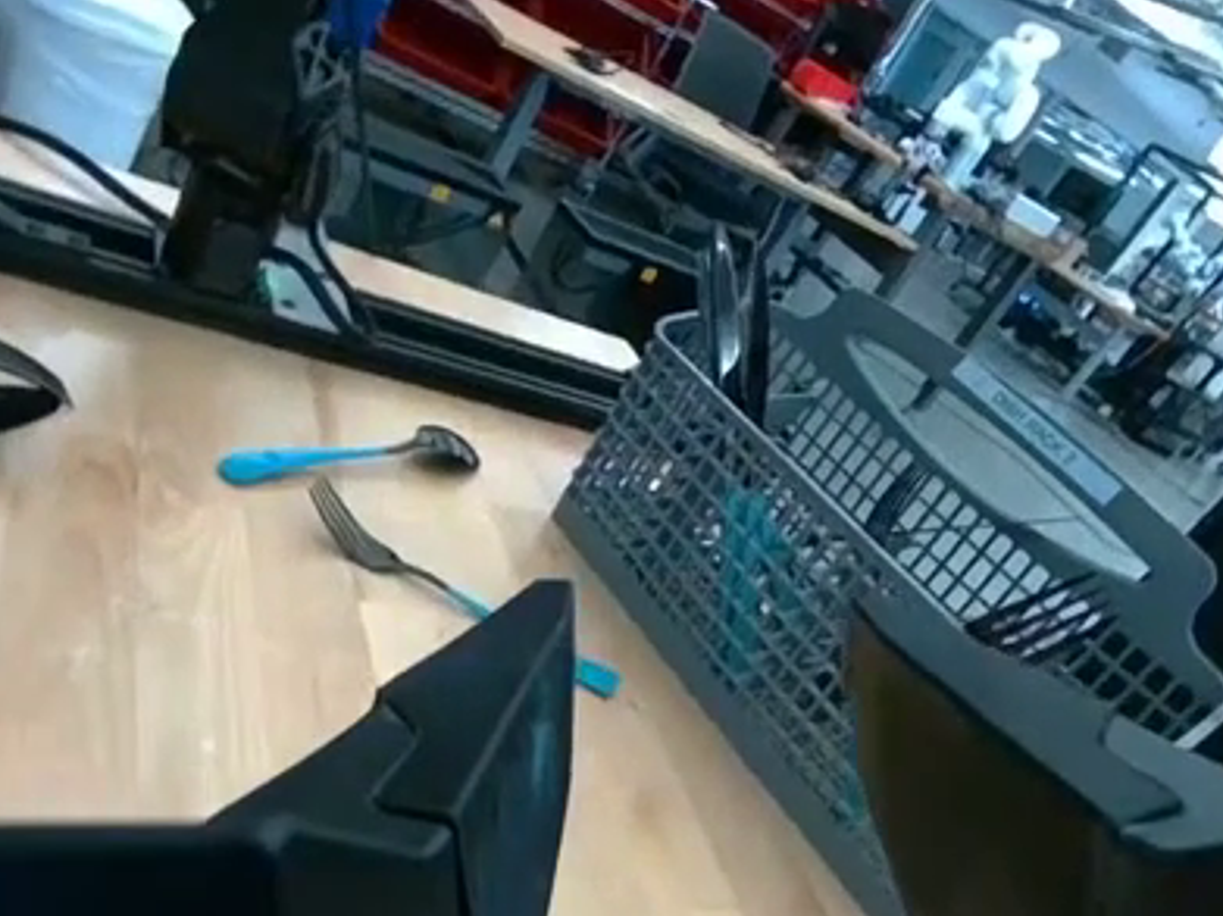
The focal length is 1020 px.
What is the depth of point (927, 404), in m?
0.53
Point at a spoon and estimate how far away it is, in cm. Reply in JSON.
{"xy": [436, 448], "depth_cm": 57.4}
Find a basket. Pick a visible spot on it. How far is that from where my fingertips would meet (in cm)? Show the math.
Where the fingertips would meet: pixel (711, 610), depth ~ 10.9 cm
Basket: pixel (742, 529), depth ~ 50.3 cm
Ahead = object depth - fingertip depth = 50.3 - 10.9 = 39.4 cm
Right of the fingertips ~ 5.4 cm
Down from the fingertips ~ 2.7 cm
Distance = sqrt(ahead**2 + right**2 + down**2) = sqrt(39.4**2 + 5.4**2 + 2.7**2) = 39.9 cm
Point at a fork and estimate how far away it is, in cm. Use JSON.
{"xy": [361, 545], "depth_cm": 47.7}
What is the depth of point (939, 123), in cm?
350.2
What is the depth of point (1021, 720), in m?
0.07
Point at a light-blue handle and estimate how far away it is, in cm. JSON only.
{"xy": [248, 467], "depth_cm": 48.1}
